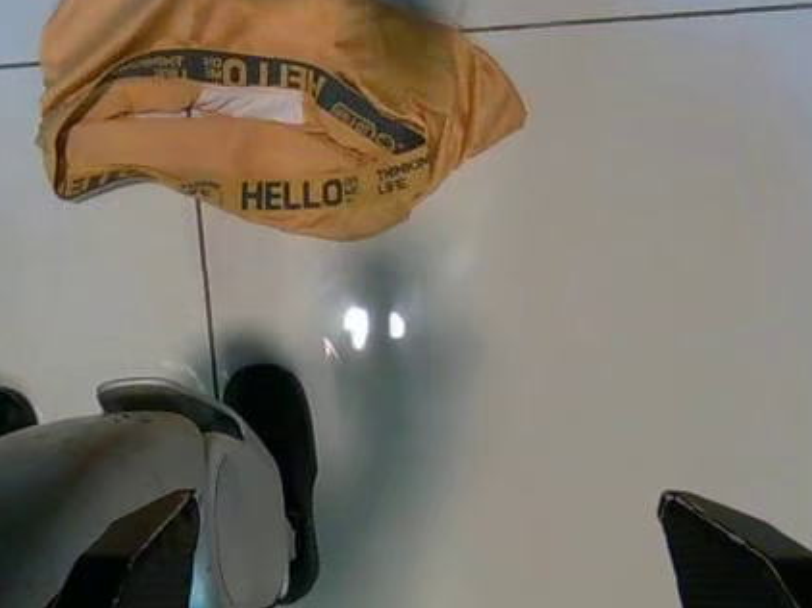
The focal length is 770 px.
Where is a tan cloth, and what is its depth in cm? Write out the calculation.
Position in the image: (281, 97)
Endpoints: (43, 62), (507, 132)
Size in pixels = √((507 − 43)² + (132 − 62)²) = 469 px
Real size ≈ 35.1 cm
Depth = focal length × real size ÷ size in pixels = 770 × 35.1 ÷ 469 = 57.6 cm
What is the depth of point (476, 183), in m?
0.602
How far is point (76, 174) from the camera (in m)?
0.589
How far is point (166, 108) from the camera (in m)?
0.578
